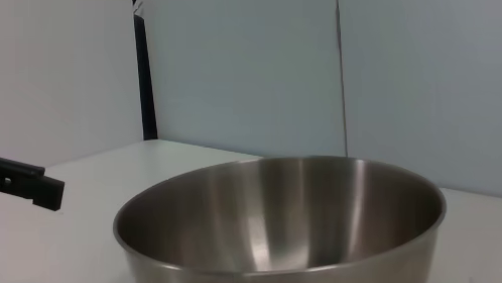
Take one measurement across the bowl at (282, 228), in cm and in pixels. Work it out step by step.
Physical size: about 20.7 cm
Edge pixels: (113, 232), (436, 232)
Apparent size = 436 - 113 = 323 px
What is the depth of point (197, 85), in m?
0.956
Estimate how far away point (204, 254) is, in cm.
49.9
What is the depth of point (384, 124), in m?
0.741
